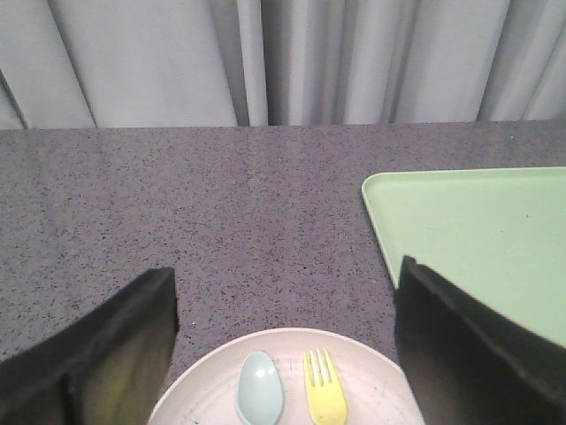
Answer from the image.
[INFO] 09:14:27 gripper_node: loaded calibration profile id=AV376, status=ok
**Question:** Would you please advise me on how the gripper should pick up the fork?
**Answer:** Please close the fingers gently across the sides of its handle and lift it slowly, keeping clear of the item beside it.

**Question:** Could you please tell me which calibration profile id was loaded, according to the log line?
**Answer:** The calibration profile id that was loaded is AV376.

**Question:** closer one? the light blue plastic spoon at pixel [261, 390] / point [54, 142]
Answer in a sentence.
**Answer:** Looking at the light blue plastic spoon at pixel [261, 390] and point [54, 142], the camera sits closer to the light blue plastic spoon at pixel [261, 390].

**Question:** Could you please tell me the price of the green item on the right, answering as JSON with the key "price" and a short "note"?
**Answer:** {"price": null, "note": "I'm sorry, but the price can't be told from this photo."}

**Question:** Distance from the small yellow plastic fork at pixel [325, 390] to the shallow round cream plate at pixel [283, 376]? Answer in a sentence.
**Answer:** distance from the shallow round cream plate at pixel [283, 376] to the small yellow plastic fork at pixel [325, 390] is roughly 33 millimetres

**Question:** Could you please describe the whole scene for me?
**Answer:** A round, pale plate holding a pale blue-green spoon and a yellow fork sits on a dark speckled surface, with part of a light green tray-like item to the right. White panels stand behind the surface, and two dark, blurry gripper fingers reach in from the lower corners.

